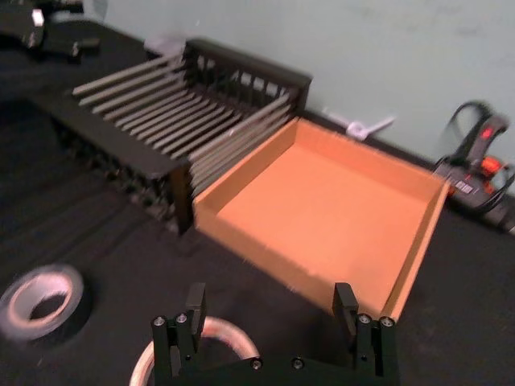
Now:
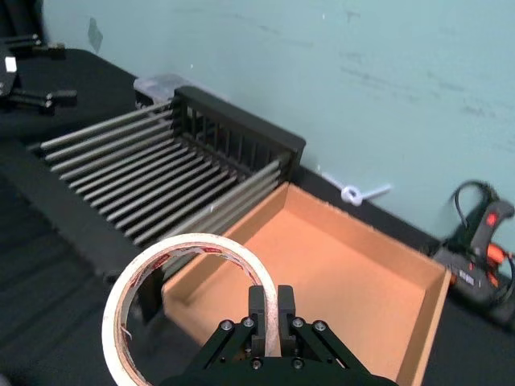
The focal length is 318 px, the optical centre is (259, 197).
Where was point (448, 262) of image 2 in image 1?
[447, 175]
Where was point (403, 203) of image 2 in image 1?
[406, 132]
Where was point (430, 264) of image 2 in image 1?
[431, 179]
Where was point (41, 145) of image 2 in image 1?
[73, 92]
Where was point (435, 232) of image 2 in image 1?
[436, 156]
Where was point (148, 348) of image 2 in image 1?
[185, 252]
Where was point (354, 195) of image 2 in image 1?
[359, 129]
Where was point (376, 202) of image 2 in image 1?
[380, 135]
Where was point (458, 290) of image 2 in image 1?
[455, 199]
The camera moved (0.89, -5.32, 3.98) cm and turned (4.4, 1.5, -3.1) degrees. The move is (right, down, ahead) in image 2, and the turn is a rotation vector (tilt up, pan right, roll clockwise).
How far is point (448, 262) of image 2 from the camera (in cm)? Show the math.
Same point in image 1: (447, 175)
Lens distortion: small
With the camera's turn undone = (447, 175) rotated by (-4.4, -1.5, 3.1) degrees = (436, 209)
Shift in y = 209 − 262 = -53 px
Pixels from centre = 209 − 197 = 12 px
Depth = (focal length × move down − pixels from centre × move ahead) / shift = (318 × (-5.32) − 12 × 3.98) / (-53) = (-1691.76 − 47.76) / (-53) = -1739.52 / (-53) = 32.8 cm
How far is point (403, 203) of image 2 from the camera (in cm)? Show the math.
Same point in image 1: (406, 132)
Lens distortion: small
With the camera's turn undone = (406, 132) rotated by (-4.4, -1.5, 3.1) degrees = (397, 165)
Shift in y = 165 − 203 = -38 px
Pixels from centre = 165 − 197 = -32 px
Depth = (focal length × move down − pixels from centre × move ahead) / shift = (318 × (-5.32) − (-32) × 3.98) / (-38) = (-1691.76 − (-127.36)) / (-38) = -1564.4 / (-38) = 41.2 cm
